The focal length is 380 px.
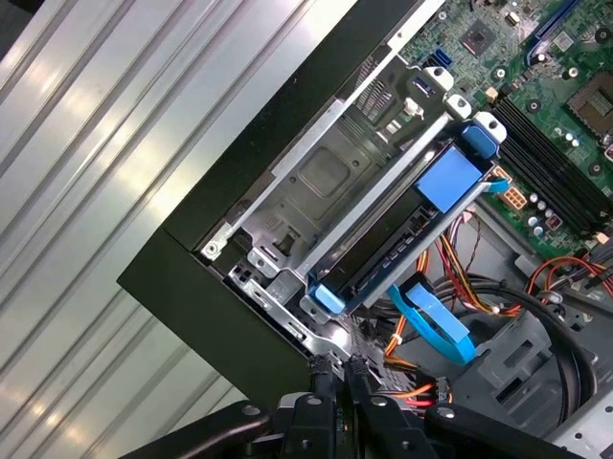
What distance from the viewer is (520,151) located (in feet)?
1.021

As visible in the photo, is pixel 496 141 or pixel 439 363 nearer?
pixel 496 141

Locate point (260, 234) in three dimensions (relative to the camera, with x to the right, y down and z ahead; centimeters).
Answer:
(-2.6, 0.0, 21.1)

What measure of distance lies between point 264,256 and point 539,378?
0.945 feet

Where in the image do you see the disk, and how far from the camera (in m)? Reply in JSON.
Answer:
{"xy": [402, 240], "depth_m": 0.193}

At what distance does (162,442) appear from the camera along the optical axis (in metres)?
0.091

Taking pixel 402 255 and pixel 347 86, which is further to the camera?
pixel 402 255

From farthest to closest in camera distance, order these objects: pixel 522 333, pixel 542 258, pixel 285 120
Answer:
pixel 542 258 → pixel 522 333 → pixel 285 120

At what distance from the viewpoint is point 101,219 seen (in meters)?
0.354

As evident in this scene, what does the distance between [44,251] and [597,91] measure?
1.676ft

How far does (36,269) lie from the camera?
360mm

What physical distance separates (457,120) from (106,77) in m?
0.310

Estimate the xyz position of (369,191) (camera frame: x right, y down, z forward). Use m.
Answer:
(0.032, -0.022, 0.192)

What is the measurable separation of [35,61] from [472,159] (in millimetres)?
380

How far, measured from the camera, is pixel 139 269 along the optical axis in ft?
0.584

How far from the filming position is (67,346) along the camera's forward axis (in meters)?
0.368

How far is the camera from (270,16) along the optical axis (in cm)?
32.9

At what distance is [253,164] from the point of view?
170 millimetres
